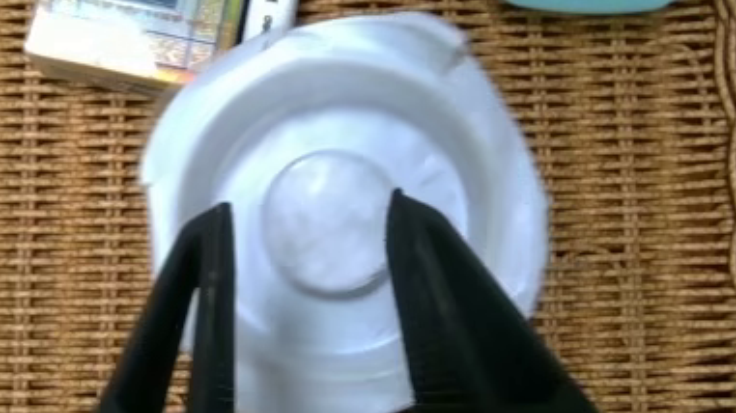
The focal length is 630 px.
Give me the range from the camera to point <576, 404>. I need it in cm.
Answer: 8.3 cm
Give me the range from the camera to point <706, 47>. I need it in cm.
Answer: 24.5 cm
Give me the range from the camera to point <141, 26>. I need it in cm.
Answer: 18.6 cm
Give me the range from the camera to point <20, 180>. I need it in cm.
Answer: 19.0 cm
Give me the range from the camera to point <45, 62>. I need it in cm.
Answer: 18.4 cm
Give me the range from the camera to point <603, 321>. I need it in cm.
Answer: 22.3 cm
